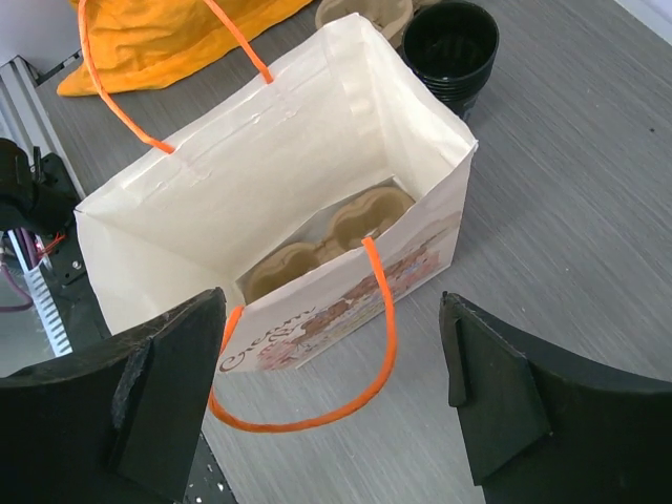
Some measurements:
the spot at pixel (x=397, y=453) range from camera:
42.5 cm.
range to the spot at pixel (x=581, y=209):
44.9 cm.
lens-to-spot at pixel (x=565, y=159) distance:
46.6 cm.
